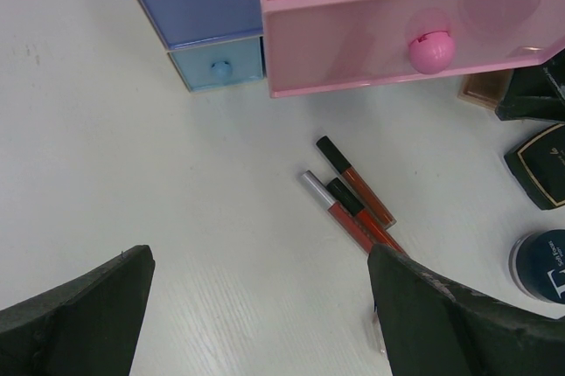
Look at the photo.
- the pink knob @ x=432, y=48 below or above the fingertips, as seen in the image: Above
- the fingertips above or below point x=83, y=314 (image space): Above
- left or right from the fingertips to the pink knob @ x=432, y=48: Right
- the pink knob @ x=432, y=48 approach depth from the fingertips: 2.9in
